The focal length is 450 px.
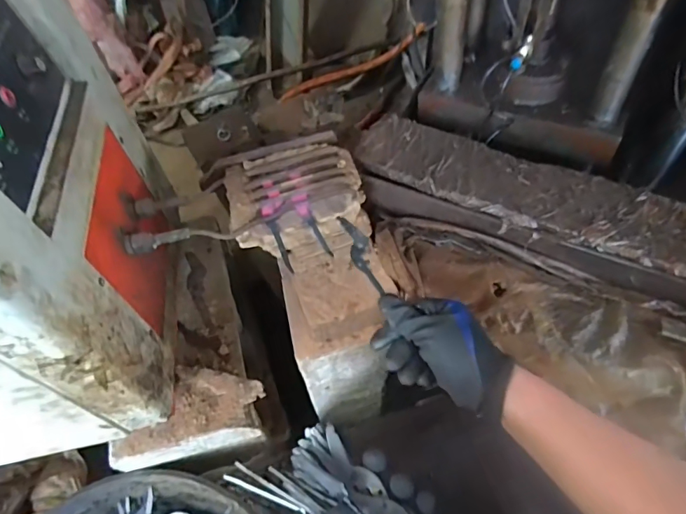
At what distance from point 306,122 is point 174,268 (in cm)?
32.9

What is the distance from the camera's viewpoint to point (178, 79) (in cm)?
176.1

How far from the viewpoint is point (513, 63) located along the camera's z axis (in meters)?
0.54

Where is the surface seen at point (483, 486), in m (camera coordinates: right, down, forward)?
(0.141, 0.229, 0.441)

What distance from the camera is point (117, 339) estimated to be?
463 mm

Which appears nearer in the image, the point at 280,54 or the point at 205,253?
the point at 205,253

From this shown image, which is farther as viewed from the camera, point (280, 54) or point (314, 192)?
point (280, 54)

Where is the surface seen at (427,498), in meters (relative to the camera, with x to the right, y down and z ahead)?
(0.074, 0.210, 0.387)

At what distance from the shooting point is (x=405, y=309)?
44.6 cm

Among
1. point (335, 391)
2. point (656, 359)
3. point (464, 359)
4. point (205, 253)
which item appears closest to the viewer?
point (464, 359)

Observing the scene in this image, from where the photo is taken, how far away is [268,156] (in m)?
0.60

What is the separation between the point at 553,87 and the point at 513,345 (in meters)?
0.38

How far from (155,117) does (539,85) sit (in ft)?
4.70

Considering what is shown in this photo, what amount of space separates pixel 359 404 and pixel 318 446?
29.9 centimetres

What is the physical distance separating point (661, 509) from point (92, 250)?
532 mm

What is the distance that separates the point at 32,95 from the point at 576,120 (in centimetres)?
64.5

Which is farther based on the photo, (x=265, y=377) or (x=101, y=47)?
(x=101, y=47)

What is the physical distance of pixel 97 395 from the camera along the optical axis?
46.1cm

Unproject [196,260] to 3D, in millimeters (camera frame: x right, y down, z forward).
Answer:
(-247, 7, 771)

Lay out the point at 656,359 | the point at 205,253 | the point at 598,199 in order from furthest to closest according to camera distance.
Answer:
the point at 205,253 > the point at 598,199 > the point at 656,359

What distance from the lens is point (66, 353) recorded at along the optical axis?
389mm

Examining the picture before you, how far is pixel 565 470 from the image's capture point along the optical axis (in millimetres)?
358

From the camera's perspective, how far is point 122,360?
0.47m
